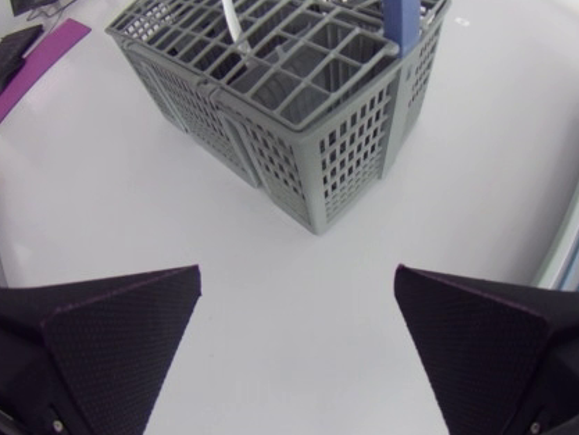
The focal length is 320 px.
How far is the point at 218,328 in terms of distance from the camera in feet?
0.680

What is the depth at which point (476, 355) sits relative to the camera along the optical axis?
0.183 feet

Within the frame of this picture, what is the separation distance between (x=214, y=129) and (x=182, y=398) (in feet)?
0.617

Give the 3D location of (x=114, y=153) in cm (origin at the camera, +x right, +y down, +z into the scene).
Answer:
(-18.5, -6.4, 29.2)

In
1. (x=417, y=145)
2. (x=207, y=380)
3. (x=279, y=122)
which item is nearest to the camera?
(x=279, y=122)

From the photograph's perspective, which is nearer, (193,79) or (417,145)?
(193,79)

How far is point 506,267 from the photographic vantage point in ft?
0.617

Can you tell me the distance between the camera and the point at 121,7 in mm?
477

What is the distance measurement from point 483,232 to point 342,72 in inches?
6.40

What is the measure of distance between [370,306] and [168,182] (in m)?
0.193

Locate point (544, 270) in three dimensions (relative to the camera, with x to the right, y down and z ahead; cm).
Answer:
(15.7, 3.7, 14.7)

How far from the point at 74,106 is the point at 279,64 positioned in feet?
1.256

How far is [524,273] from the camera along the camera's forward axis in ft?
0.601

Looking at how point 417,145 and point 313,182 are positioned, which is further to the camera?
point 417,145

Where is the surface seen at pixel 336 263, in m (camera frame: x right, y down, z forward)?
(0.032, 0.032, 0.213)

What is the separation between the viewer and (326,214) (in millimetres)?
197

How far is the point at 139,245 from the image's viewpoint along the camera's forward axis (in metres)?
0.243

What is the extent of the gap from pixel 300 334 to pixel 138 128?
0.260 meters

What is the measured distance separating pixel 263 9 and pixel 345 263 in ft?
0.563

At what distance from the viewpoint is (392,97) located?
14.5 centimetres

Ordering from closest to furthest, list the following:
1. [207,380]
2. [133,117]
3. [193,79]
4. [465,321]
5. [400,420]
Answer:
[465,321]
[193,79]
[400,420]
[207,380]
[133,117]

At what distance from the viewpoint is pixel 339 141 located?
0.450 feet
